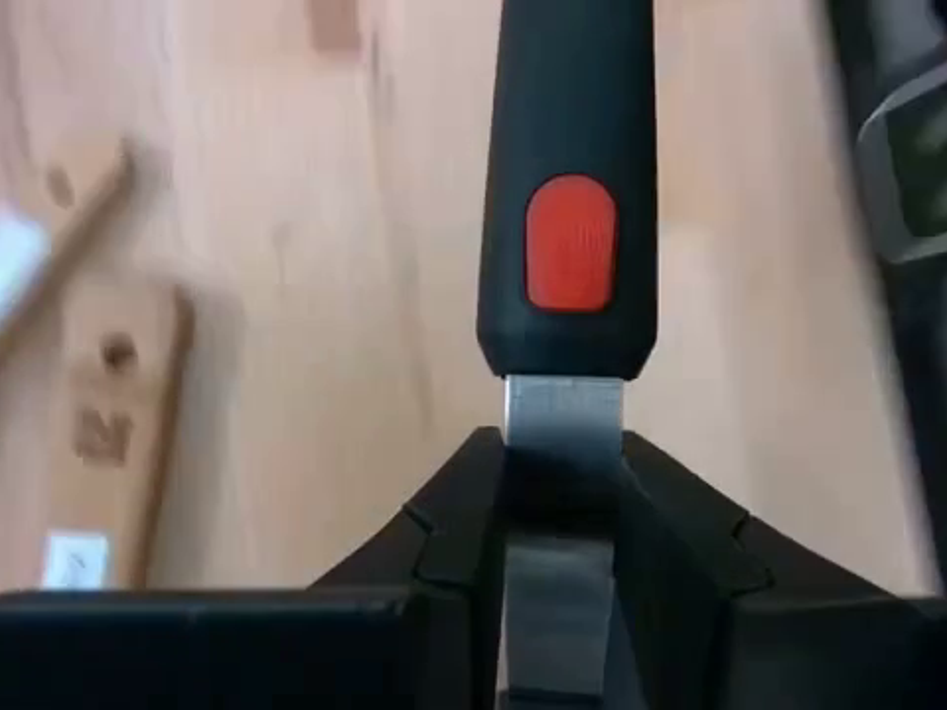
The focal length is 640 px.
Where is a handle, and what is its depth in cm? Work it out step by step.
Location: (571, 180)
Endpoints: (488, 189), (655, 189)
Apparent size = 655 - 488 = 167 px
Physical size ≈ 2.3 cm
Distance = focal length × physical size / apparent size = 640 × 2.3 / 167 = 8.8 cm
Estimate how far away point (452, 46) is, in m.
0.171
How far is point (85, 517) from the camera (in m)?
0.141
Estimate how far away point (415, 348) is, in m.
0.162
